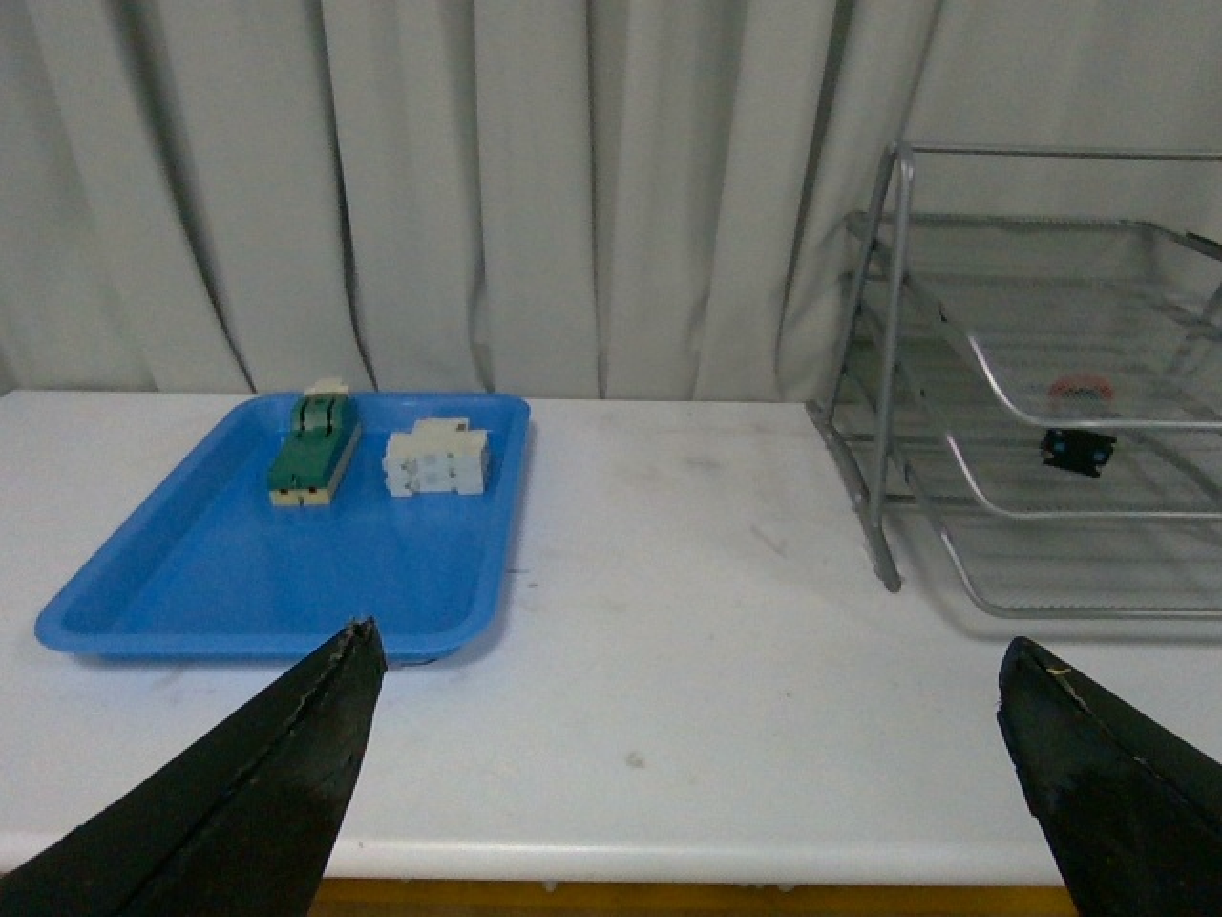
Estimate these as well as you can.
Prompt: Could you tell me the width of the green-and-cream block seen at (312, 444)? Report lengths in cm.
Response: I'd put it at 5.5 cm.

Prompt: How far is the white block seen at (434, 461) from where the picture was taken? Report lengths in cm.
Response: About 59.6 cm from the camera.

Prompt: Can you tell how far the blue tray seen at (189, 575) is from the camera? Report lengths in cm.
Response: The blue tray seen at (189, 575) sits about 52.8 cm away.

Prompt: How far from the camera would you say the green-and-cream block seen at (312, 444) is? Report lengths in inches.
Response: It's about 24.3 in away.

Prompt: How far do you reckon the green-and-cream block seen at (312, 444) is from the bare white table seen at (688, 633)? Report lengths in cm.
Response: Approximately 34.5 cm.

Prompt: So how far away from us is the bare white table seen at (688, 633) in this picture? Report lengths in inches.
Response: Depth: 18.9 in.

